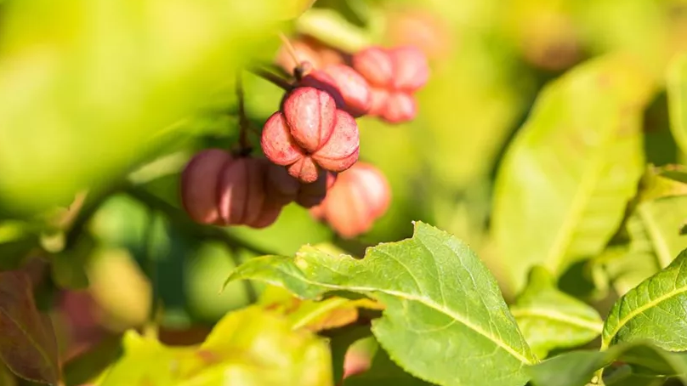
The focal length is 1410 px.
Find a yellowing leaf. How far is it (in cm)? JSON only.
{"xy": [570, 168], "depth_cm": 23.2}
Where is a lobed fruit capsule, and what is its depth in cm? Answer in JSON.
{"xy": [227, 190], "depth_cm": 19.1}
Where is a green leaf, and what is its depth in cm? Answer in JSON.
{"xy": [420, 306], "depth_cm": 16.8}
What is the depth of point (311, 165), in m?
0.178
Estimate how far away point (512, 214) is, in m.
0.232
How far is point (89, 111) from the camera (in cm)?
13.0
